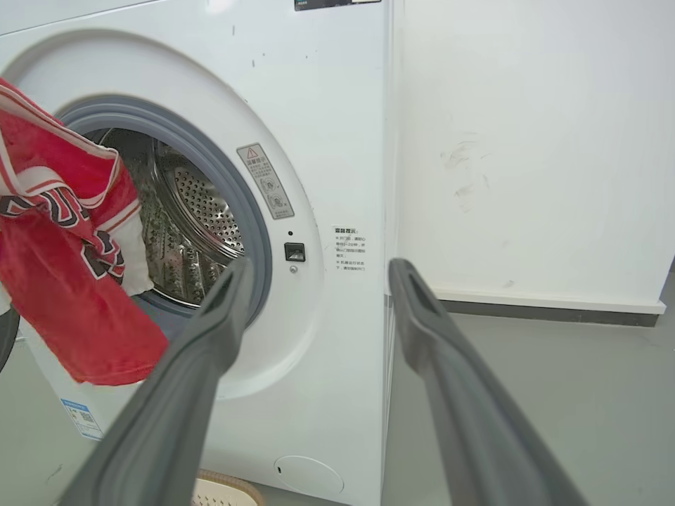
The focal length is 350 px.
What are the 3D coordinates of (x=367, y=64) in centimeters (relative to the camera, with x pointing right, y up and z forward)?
(2.3, 15.0, 27.1)

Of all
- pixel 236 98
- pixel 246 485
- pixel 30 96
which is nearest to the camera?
pixel 236 98

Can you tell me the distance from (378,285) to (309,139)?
16.1cm

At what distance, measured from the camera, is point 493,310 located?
3.339 ft

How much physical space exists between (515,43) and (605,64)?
185 millimetres

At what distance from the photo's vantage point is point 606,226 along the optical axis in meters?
0.86

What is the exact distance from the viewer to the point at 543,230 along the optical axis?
89.7 centimetres

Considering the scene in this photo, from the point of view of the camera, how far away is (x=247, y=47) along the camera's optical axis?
28.1 centimetres

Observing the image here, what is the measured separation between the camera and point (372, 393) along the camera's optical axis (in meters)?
0.43

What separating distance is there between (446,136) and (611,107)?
0.34 metres

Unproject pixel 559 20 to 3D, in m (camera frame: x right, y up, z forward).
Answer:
(0.453, 0.476, 0.703)

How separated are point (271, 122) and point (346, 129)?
0.07 metres

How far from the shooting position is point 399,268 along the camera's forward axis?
0.338ft

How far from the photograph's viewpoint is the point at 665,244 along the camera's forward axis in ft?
2.78

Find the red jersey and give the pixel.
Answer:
[43, 232]

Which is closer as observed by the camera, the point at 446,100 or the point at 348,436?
the point at 348,436

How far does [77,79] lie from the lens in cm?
34.1

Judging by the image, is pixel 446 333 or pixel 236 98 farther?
pixel 236 98
